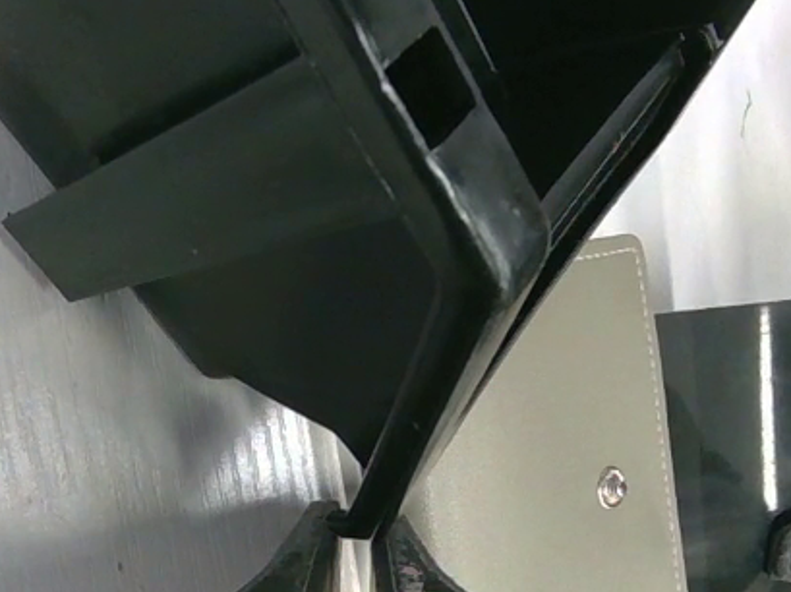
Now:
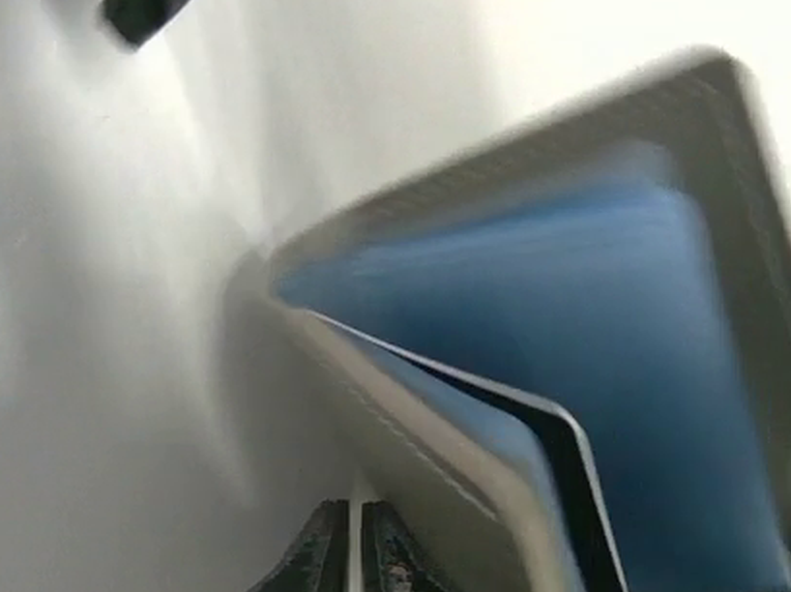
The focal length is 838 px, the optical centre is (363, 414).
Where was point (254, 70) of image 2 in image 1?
hidden
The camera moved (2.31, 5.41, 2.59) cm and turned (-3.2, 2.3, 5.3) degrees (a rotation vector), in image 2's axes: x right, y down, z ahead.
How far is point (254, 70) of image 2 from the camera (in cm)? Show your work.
Same point in image 1: hidden, so can't triangulate
Depth by eye ≈ 14.3 cm
